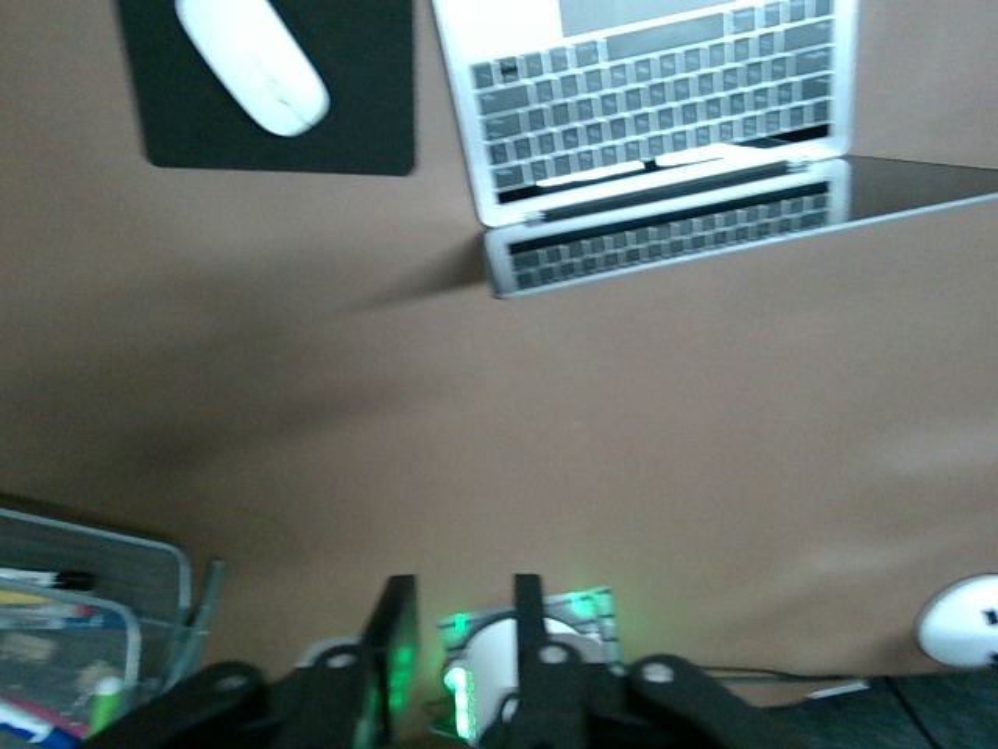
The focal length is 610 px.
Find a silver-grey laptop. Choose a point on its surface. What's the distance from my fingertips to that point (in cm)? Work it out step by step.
Where the fingertips would meet: at (465, 609), depth ≈ 16.4 cm
Silver-grey laptop: at (626, 113), depth ≈ 46.0 cm
Ahead = object depth − fingertip depth = 46.0 − 16.4 = 29.6 cm
Right of the fingertips ≈ 10.4 cm
Down from the fingertips ≈ -26.7 cm
Distance = √(ahead² + right² + down²) = √(29.6² + 10.4² + (-26.7)²) = 41.2 cm
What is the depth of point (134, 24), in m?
0.419
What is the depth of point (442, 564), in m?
0.635
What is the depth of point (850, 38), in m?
0.450
